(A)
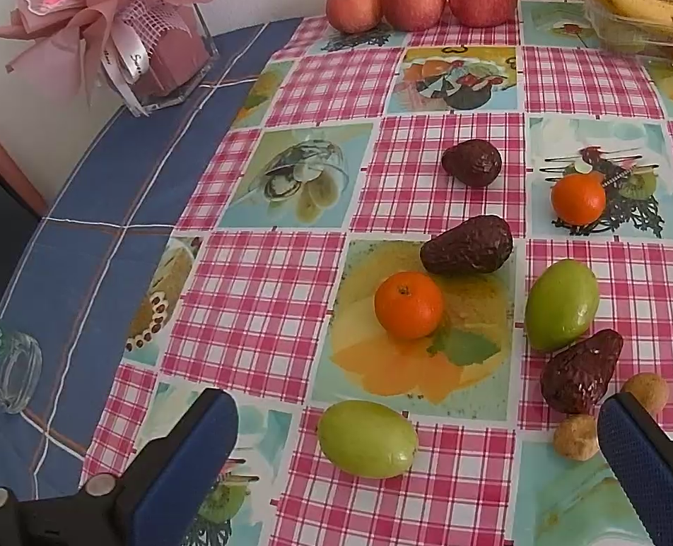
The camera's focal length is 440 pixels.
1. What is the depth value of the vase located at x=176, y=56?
The depth of the vase located at x=176, y=56 is 49.1 cm.
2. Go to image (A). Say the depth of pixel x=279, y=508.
The camera sees pixel x=279, y=508 at a depth of 22.3 cm.
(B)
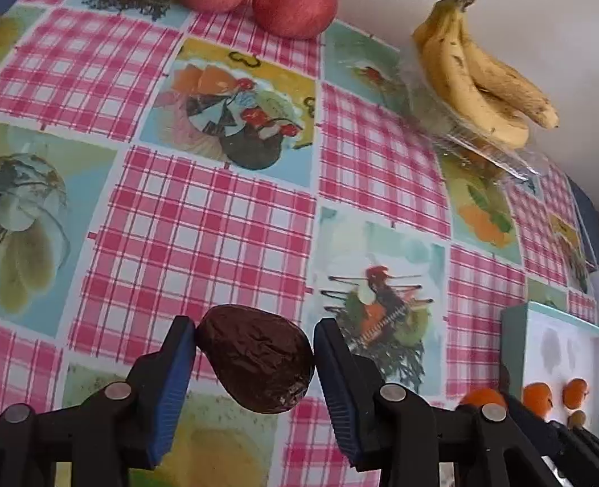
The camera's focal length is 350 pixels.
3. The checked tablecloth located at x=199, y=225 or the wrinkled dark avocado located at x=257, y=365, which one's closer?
For the wrinkled dark avocado located at x=257, y=365 versus the checked tablecloth located at x=199, y=225, closer to the camera is the wrinkled dark avocado.
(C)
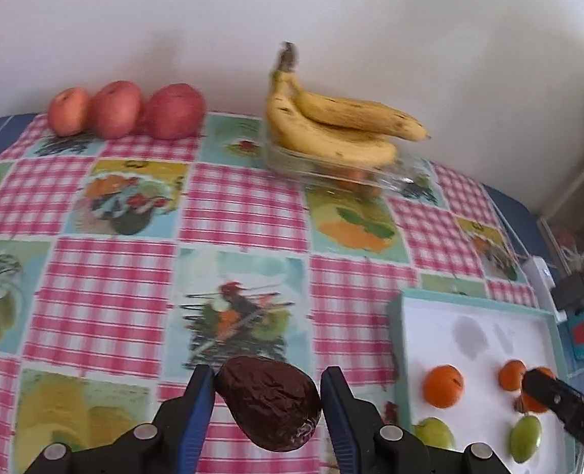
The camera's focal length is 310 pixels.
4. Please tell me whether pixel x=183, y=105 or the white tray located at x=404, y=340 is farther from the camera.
As for pixel x=183, y=105 and the white tray located at x=404, y=340, the farther away is pixel x=183, y=105.
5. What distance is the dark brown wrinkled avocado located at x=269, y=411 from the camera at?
As far as I can tell, the dark brown wrinkled avocado located at x=269, y=411 is 9.7 cm from the camera.
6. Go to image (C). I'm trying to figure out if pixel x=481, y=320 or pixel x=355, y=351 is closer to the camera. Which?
Measured from the camera, the closer of pixel x=481, y=320 and pixel x=355, y=351 is pixel x=355, y=351.
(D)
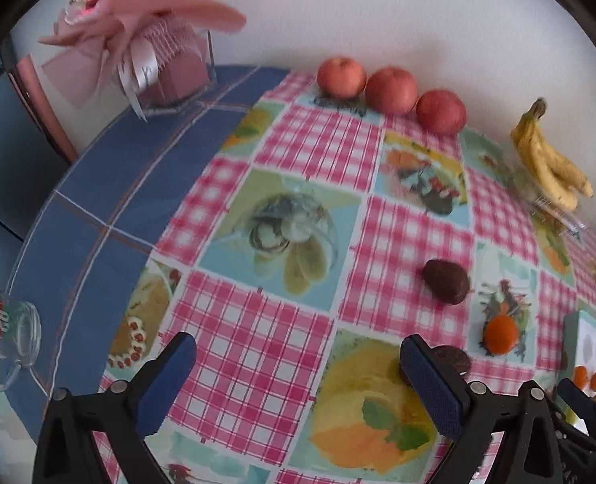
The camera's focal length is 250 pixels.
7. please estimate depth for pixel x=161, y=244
The picture puts pixel x=161, y=244 at a depth of 20.5 cm.
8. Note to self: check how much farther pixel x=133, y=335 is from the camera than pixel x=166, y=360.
Relative to pixel x=166, y=360, pixel x=133, y=335 is further back by 9.0 cm.
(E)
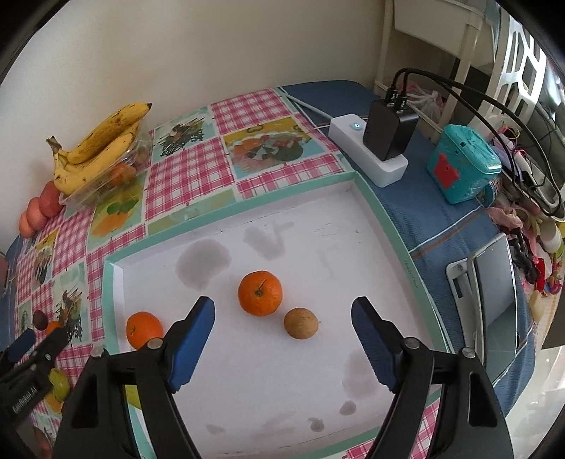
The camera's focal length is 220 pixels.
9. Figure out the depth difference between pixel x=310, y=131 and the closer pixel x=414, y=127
In this image, pixel x=310, y=131 is behind pixel x=414, y=127 by roughly 11.0 cm.
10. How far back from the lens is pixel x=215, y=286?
Pixel x=215, y=286 has a depth from the camera of 19.6 cm.
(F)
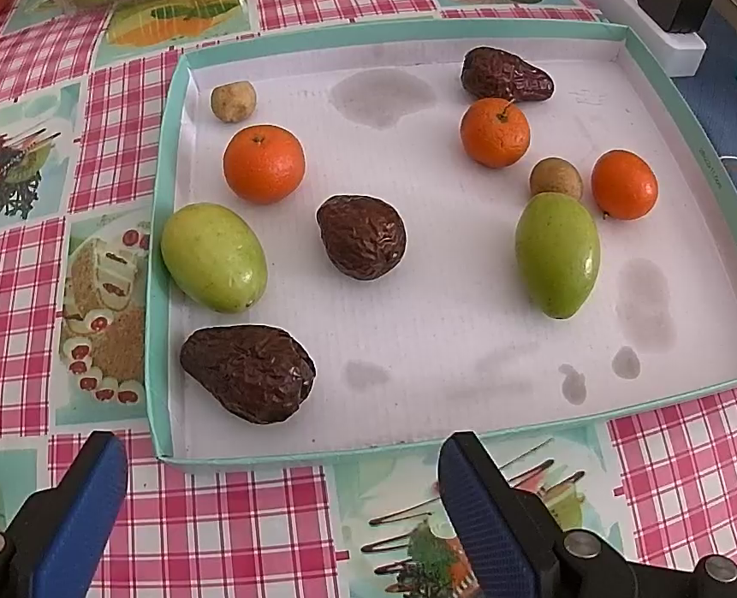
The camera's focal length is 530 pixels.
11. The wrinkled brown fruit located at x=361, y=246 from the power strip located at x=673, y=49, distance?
The Euclidean distance from the wrinkled brown fruit located at x=361, y=246 to the power strip located at x=673, y=49 measures 29.4 cm.
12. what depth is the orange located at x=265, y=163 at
Looking through the camera, the orange located at x=265, y=163 is about 23.1 cm away.
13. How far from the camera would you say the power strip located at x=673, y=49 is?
From the viewpoint of this photo, the power strip located at x=673, y=49 is 30.5 cm away.
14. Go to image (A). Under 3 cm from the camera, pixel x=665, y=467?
No.
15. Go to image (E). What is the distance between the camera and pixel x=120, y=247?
The estimated depth of pixel x=120, y=247 from the camera is 22.1 cm.
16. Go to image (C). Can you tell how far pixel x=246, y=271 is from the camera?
The z-distance from the camera to pixel x=246, y=271 is 27.6 cm.
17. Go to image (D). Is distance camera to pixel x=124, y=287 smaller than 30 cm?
Yes.
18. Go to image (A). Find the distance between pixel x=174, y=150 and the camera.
Seen from the camera, pixel x=174, y=150 lies at a depth of 45.9 cm.
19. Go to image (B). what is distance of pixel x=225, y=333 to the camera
The distance from the camera to pixel x=225, y=333 is 11.0 cm.
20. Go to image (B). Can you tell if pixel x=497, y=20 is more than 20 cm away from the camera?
Yes.
